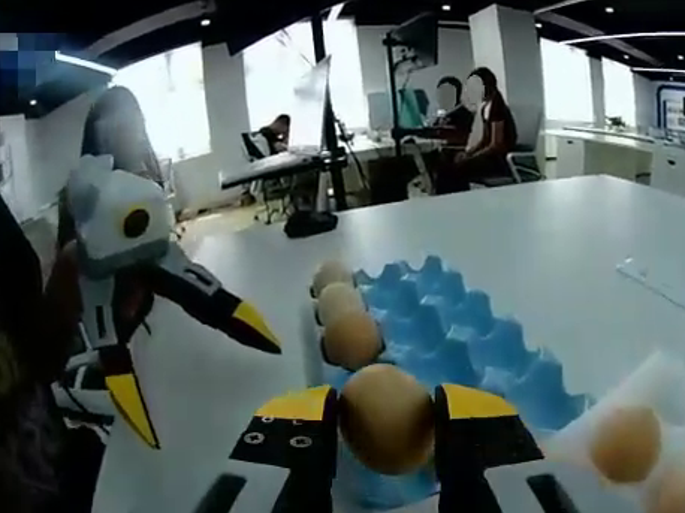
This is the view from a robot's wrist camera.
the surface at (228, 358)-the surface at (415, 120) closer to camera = surface at (228, 358)
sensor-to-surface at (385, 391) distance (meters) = 0.11
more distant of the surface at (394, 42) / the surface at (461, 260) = surface at (394, 42)
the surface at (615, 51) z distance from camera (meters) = 3.47
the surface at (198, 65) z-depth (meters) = 3.66
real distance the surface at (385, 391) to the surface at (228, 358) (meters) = 0.21
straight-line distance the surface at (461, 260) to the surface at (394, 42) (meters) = 1.72
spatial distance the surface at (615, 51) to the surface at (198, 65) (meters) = 7.70
